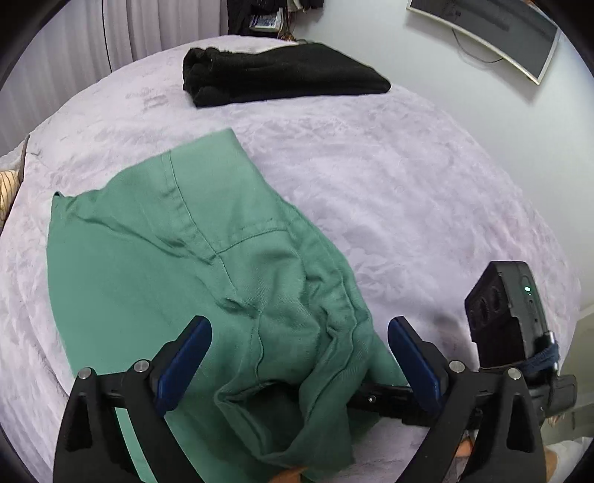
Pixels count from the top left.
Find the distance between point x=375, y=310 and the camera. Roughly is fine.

approx. 205 millimeters

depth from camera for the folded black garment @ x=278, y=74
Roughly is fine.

approx. 335 millimeters

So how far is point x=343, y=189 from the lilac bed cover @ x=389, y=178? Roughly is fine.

approx. 76 millimeters

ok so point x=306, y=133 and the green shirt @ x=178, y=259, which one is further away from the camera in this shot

point x=306, y=133

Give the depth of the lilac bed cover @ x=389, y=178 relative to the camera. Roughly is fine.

approx. 282 millimeters

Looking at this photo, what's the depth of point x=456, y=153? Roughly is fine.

approx. 359 millimeters

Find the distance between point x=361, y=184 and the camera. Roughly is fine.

approx. 271 millimeters

